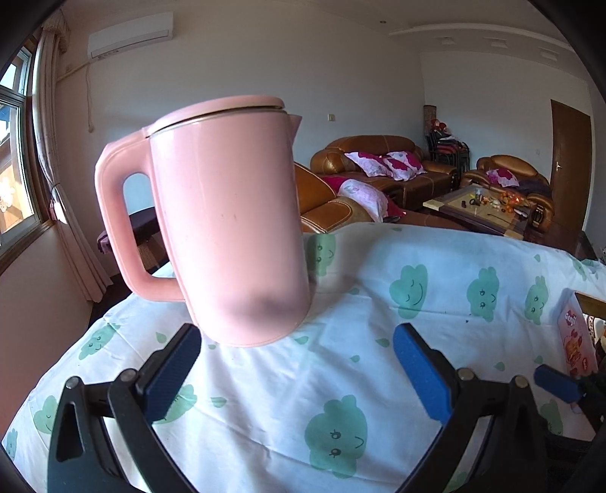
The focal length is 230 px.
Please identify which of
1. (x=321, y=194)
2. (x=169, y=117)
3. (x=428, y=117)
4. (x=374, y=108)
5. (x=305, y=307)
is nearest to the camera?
(x=169, y=117)

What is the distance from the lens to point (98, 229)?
145.6cm

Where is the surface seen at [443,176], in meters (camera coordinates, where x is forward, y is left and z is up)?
(2.478, -1.948, 1.089)

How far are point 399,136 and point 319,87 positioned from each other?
1457mm

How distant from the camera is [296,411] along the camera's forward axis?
15.0cm

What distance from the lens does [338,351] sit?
19.5 cm

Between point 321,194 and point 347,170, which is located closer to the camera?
point 321,194

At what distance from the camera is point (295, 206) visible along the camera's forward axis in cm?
20.2

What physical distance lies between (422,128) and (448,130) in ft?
1.687

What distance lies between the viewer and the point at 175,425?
13.4 cm

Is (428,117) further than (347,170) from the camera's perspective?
Yes

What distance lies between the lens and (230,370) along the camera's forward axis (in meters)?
0.189

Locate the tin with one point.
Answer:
(575, 341)

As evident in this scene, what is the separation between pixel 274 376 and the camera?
18.2 cm

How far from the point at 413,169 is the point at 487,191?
1.000 metres

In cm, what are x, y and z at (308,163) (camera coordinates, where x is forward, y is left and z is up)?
(243.4, -13.4, 107.0)

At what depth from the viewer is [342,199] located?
1.052 metres

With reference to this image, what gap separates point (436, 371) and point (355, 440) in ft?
0.342
